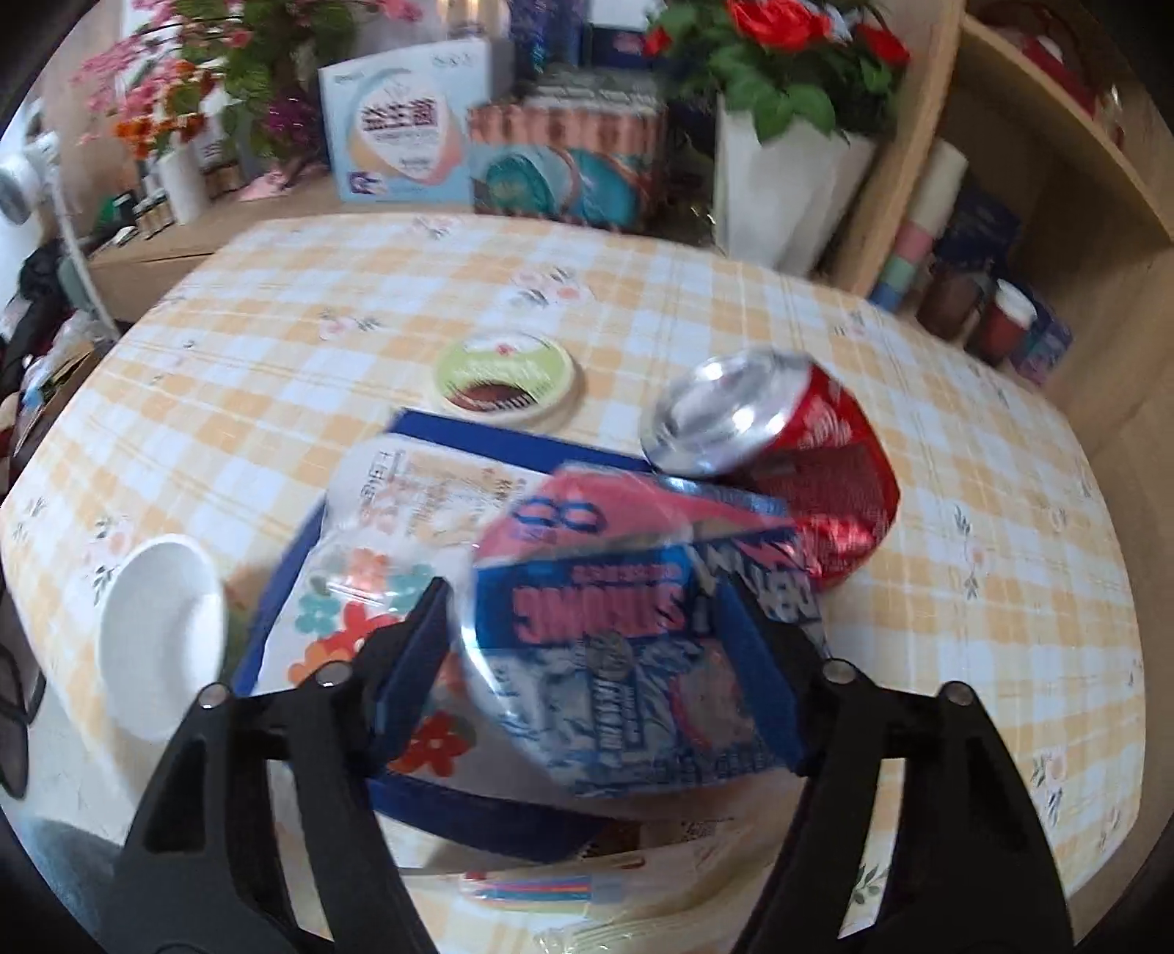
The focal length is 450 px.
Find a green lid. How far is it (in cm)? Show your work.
Location: (507, 379)
Endpoints: (434, 388), (581, 373)
Apparent span = sqrt((581 - 434)**2 + (388 - 373)**2) = 148 px
Actual span ~ 8.1 cm
Distance = focal length * actual span / apparent span = 450 * 8.1 / 148 = 24.6 cm
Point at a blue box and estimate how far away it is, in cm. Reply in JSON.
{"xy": [500, 437], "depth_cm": 17.5}
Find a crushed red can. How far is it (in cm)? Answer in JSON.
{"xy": [793, 441], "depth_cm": 12.0}
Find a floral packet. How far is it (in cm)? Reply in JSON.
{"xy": [382, 507], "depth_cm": 15.1}
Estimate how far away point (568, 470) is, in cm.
12.4
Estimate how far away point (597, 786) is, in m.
0.08
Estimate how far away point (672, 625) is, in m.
0.11
